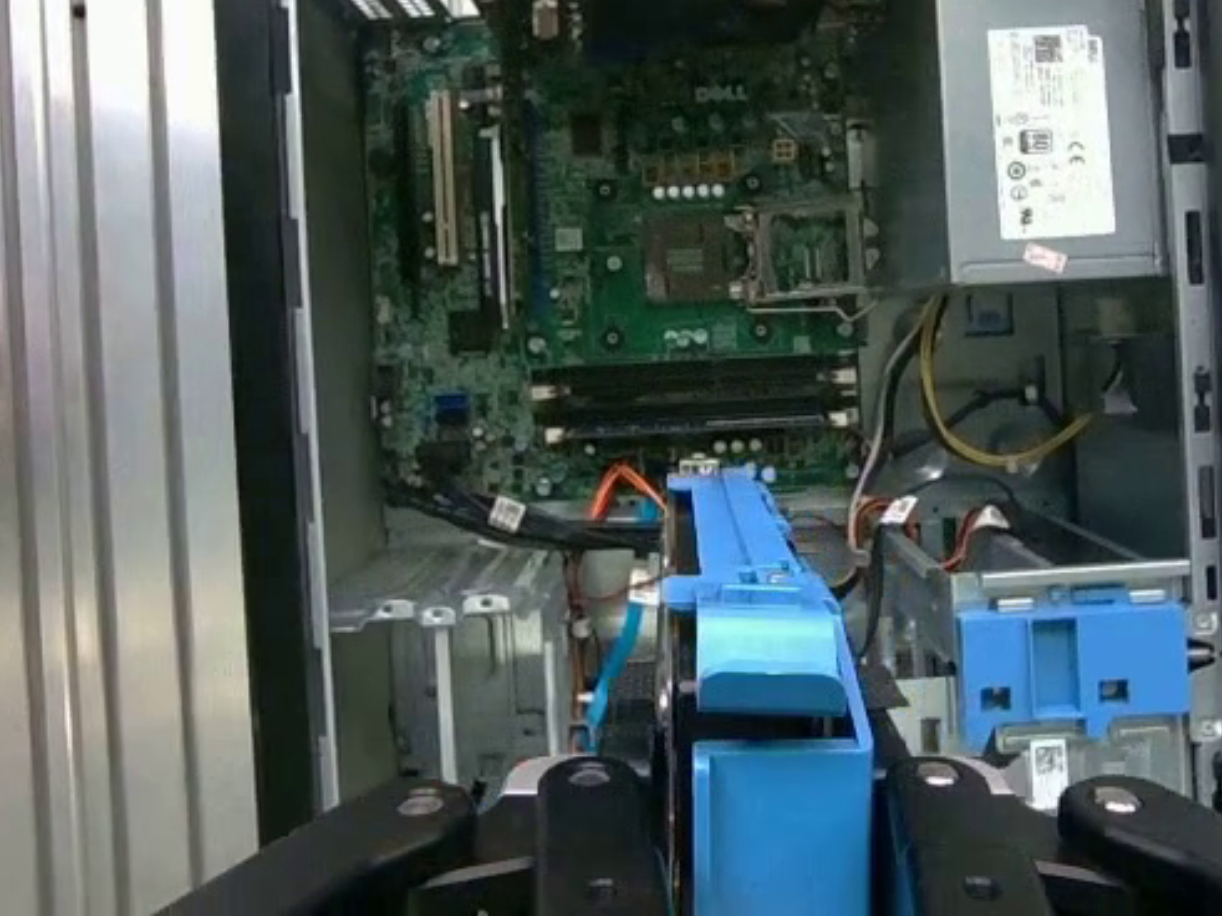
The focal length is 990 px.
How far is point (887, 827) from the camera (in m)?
0.116
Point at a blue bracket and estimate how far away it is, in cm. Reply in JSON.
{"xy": [1088, 660], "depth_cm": 34.9}
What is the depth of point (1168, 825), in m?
0.105
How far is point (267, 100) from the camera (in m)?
0.343
